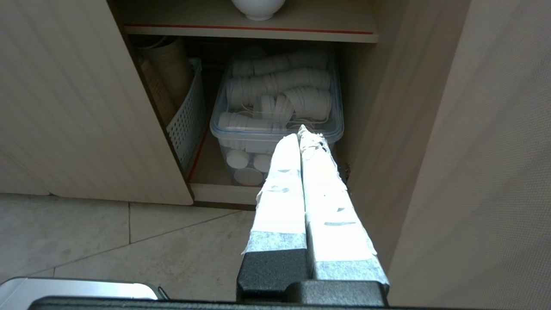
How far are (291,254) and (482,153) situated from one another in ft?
0.789

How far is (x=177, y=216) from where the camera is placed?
2.671 ft

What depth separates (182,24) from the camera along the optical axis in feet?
1.674

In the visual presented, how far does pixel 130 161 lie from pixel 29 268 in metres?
0.424

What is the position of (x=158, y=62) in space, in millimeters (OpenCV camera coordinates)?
(-292, -231, 684)

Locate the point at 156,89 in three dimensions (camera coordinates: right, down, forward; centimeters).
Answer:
(-27.3, -15.0, 63.1)

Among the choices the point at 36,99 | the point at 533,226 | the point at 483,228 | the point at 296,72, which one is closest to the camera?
the point at 533,226

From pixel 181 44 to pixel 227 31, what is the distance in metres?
0.289

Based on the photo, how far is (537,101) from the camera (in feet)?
0.620

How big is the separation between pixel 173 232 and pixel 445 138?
71.8 centimetres

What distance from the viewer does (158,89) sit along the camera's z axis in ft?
2.085

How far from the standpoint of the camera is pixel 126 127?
21.39 inches

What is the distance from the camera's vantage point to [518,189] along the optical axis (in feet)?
0.675

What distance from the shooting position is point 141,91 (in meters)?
0.471

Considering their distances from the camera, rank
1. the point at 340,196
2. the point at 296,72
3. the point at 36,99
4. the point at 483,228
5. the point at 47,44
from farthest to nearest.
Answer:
the point at 296,72, the point at 36,99, the point at 47,44, the point at 483,228, the point at 340,196

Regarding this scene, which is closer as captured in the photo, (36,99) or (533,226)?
(533,226)

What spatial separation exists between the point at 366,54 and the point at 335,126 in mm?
161

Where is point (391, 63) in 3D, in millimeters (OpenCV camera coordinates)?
(169, -137, 410)

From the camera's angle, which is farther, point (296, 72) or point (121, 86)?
point (296, 72)

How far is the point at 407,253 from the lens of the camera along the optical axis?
37.9 cm

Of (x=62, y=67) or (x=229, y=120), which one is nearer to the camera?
(x=62, y=67)

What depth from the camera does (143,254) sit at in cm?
74.3

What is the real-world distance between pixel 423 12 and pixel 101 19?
16.16 inches
